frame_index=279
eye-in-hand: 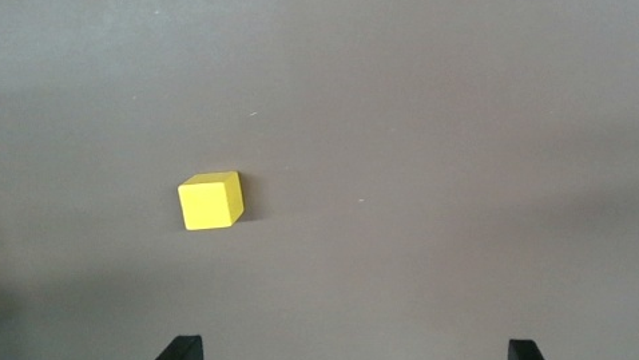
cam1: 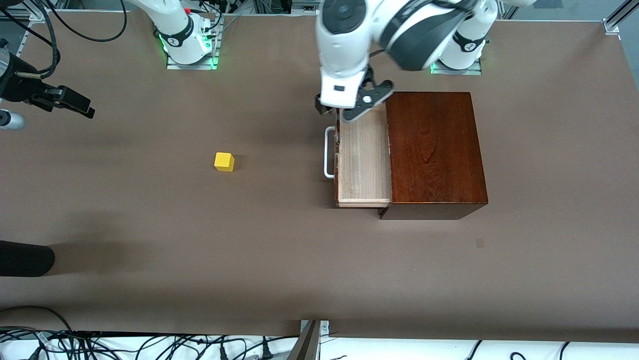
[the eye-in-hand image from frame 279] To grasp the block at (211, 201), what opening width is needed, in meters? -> 0.07 m
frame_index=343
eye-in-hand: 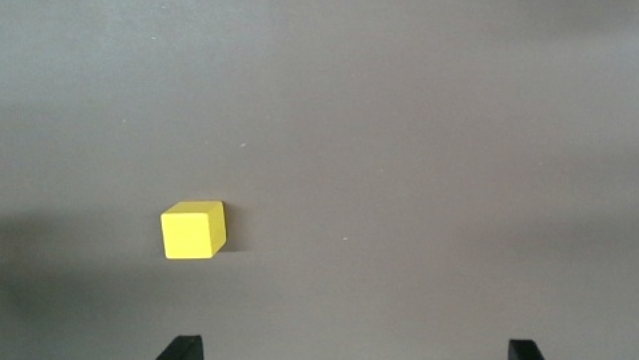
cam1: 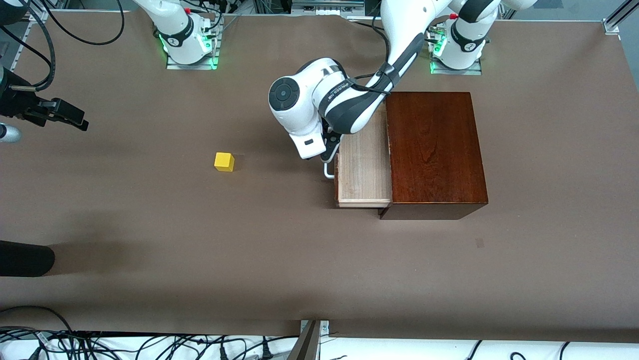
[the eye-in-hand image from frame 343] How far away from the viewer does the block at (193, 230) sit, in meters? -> 0.53 m
